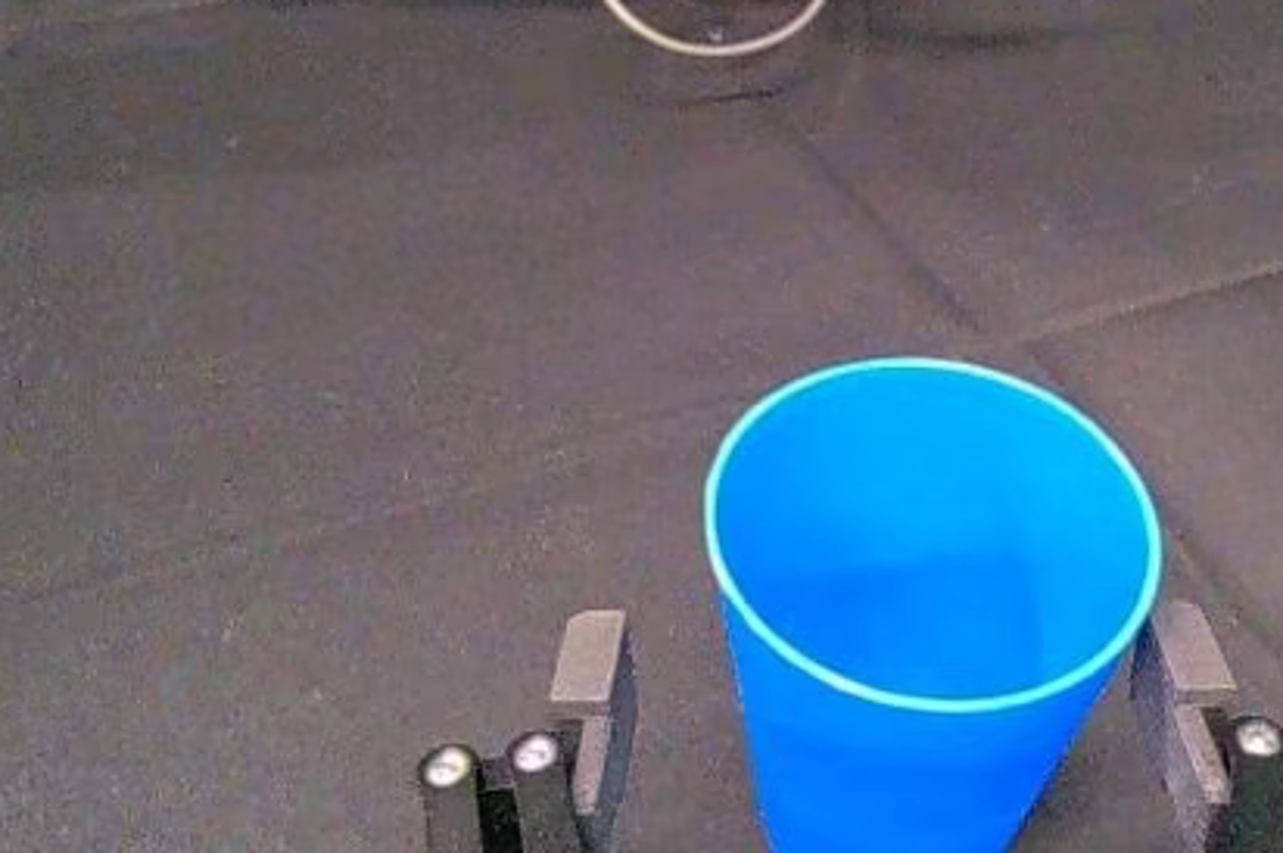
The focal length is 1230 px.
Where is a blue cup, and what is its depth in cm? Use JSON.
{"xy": [938, 621], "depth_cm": 22.2}
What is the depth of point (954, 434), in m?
0.200
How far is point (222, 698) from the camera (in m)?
0.232
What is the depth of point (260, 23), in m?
0.436
